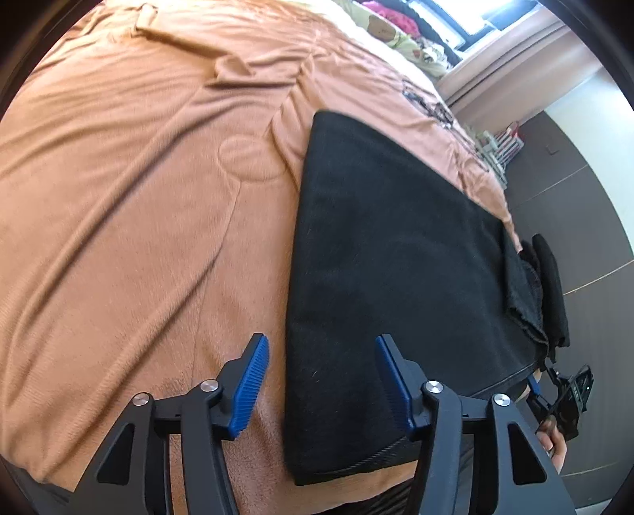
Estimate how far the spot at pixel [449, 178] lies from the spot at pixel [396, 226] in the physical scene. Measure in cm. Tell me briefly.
roughly 30 centimetres
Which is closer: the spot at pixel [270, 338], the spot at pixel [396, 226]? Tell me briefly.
The spot at pixel [270, 338] is closest.
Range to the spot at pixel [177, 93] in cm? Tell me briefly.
About 14 centimetres from the camera.
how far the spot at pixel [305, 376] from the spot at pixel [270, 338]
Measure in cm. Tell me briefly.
My estimate is 3 centimetres.
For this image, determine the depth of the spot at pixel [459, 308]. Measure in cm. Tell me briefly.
I'd estimate 20 centimetres.
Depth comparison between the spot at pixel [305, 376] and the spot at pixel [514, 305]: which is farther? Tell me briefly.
The more distant is the spot at pixel [514, 305].
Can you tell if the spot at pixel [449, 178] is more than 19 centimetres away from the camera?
yep
